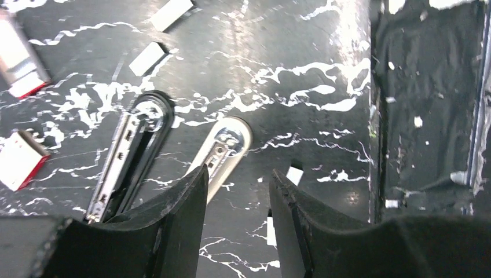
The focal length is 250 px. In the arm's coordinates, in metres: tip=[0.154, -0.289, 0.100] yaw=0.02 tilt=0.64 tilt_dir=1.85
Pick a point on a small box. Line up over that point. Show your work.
Small box: pixel (24, 156)
Where the gripper would land: (255, 137)
Gap right in the picture ≈ -0.256 m
Gap up in the picture ≈ -0.032 m
Picture right, in the arm's axes = (cos(yaw), sin(yaw)) = (cos(0.02), sin(0.02)) = (1.000, 0.020)
Picture up, in the arm's axes = (-sin(yaw), cos(yaw)) = (-0.020, 1.000)
Move = gap right × picture right + gap up × picture up = -0.256 × (1.000, 0.020) + (-0.032) × (-0.020, 1.000) = (-0.255, -0.037) m
Target = tip + move = (0.154, -0.289) + (-0.255, -0.037) = (-0.101, -0.326) m
Distance to move = √((-0.255)² + (-0.037)²) = 0.258 m
Lined up to begin with (within 0.02 m)? 0.258 ≥ 0.02, so no
